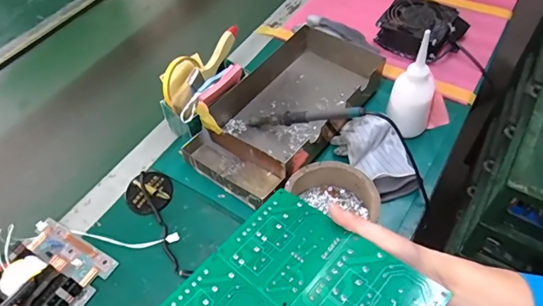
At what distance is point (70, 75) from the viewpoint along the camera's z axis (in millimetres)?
758

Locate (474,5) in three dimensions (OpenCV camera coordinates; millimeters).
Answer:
(435, -315, 854)

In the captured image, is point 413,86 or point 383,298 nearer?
point 383,298

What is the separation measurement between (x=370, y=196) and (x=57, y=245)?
431 millimetres

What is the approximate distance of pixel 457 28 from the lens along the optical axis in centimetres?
74.4

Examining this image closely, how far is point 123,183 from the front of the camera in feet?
1.995

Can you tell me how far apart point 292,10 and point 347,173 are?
45.7cm

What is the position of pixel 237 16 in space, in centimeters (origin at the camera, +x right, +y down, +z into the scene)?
(-7.5, -30.1, 88.0)

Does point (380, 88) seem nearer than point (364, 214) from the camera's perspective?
No

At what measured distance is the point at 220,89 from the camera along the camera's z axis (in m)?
0.602

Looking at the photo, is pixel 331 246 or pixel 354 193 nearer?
pixel 331 246

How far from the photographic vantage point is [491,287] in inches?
13.14

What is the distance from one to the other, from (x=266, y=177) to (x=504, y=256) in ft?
1.879

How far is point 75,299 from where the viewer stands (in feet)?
1.657

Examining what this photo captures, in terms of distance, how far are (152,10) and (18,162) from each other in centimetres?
44.2

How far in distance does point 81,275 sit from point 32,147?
0.278 meters

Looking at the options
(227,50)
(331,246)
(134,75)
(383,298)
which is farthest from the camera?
(134,75)

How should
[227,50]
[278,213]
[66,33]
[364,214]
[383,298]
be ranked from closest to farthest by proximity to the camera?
1. [383,298]
2. [278,213]
3. [364,214]
4. [227,50]
5. [66,33]

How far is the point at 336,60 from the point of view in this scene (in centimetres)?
71.9

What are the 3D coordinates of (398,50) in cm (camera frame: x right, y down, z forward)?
(23.6, -19.1, 74.3)

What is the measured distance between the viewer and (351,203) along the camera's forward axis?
1.850ft

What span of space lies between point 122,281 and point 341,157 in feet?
1.159

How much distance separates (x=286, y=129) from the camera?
64.4cm
